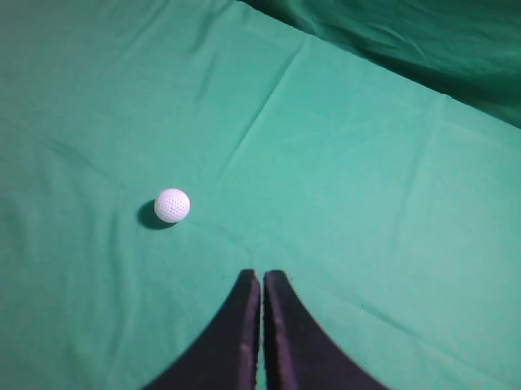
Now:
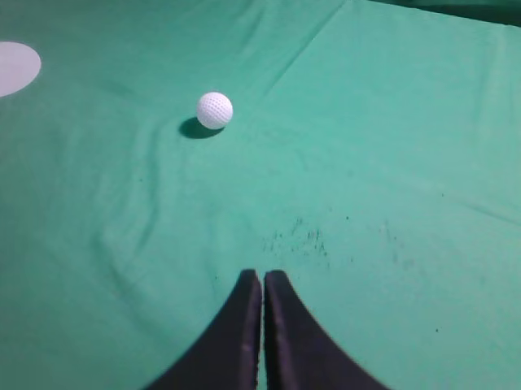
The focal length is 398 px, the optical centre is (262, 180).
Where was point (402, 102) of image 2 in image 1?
[342, 190]
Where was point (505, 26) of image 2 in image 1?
[444, 96]
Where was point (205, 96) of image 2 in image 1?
[163, 195]
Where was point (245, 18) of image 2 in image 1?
[199, 56]
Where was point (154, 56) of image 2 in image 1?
[104, 108]
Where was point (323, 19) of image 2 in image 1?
[278, 67]
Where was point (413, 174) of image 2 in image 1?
[343, 276]
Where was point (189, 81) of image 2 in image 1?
[144, 149]
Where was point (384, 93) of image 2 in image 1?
[328, 176]
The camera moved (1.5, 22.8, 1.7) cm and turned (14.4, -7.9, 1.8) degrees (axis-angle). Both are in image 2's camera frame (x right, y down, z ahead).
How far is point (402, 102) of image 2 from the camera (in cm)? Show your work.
Same point in image 1: (342, 190)
Lens distortion: small
With the camera's turn undone = (342, 190) rotated by (-14.4, 7.9, -1.8) degrees = (408, 292)
Parallax in y = 292 - 102 = 190 px
Pixels from centre = 292 - 180 = 112 px
Depth = (focal length * move down - pixels from centre * move ahead) / parallax = (398 * 22.8 - 112 * 1.7) / 190 = (9074.4 - 190.4) / 190 = 8884 / 190 = 46.8 cm
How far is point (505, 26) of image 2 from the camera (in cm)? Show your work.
Same point in image 1: (444, 96)
Lens distortion: small
With the camera's turn undone = (444, 96) rotated by (-14.4, 7.9, -1.8) degrees = (509, 188)
Parallax in y = 188 - 26 = 162 px
Pixels from centre = 188 - 180 = 8 px
Depth = (focal length * move down - pixels from centre * move ahead) / parallax = (398 * 22.8 - 8 * 1.7) / 162 = (9074.4 - 13.6) / 162 = 9060.8 / 162 = 55.9 cm
